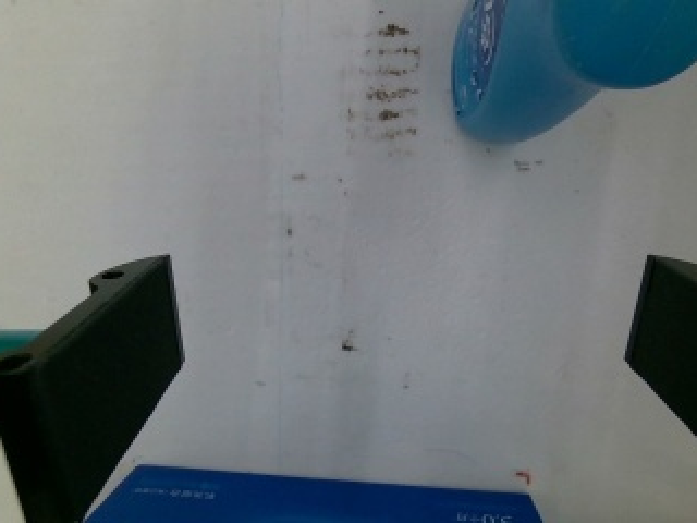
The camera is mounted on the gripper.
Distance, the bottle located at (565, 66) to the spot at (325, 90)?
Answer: The distance is about 16.1 centimeters.
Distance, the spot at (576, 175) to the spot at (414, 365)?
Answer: The distance is about 14.3 centimeters.
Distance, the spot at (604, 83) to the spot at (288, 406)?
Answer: The distance is about 23.9 centimeters.
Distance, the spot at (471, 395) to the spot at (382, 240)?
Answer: The distance is about 10.8 centimeters.
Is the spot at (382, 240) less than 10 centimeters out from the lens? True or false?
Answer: false
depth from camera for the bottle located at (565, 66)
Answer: About 12.7 centimeters from the camera.
